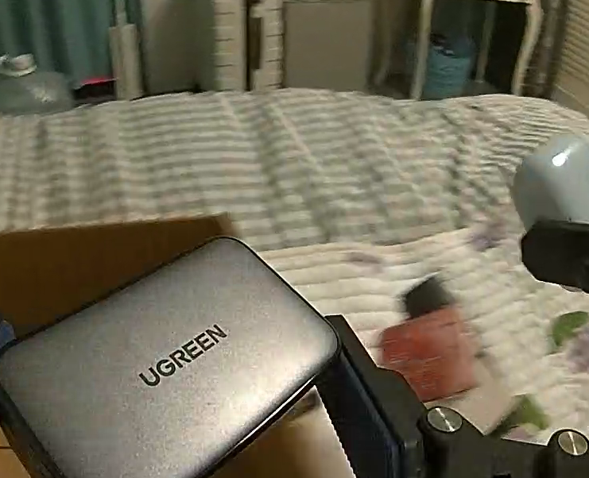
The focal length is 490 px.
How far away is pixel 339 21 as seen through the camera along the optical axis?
6.170 feet

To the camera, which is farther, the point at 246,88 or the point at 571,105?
the point at 571,105

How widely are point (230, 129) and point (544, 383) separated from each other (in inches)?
16.12

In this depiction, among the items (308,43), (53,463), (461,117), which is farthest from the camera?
(308,43)

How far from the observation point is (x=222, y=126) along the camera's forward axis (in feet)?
1.737

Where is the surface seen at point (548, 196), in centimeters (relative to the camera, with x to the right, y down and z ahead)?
(8.4, -1.1, 14.4)

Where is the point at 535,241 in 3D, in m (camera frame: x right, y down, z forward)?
(0.077, 0.002, 0.141)

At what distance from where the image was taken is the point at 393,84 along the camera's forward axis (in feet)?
7.715

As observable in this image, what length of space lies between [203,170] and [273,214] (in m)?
0.087

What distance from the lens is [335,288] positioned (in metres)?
0.397

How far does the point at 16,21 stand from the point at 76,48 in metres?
0.316

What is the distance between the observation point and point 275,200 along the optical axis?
1.492ft

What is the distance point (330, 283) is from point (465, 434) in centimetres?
32.0

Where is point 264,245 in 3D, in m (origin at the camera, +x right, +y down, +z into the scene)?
(-0.026, 0.006, 0.416)

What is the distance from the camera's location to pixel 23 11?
5.761 ft

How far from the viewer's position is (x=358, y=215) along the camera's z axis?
454 millimetres

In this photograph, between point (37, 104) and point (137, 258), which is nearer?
point (137, 258)

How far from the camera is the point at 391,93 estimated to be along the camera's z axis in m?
2.317

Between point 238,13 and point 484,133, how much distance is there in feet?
4.378

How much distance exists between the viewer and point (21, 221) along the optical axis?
1.298ft

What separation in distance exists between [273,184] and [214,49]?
1484mm

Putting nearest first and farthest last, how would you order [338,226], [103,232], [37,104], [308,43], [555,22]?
[103,232] → [338,226] → [37,104] → [308,43] → [555,22]
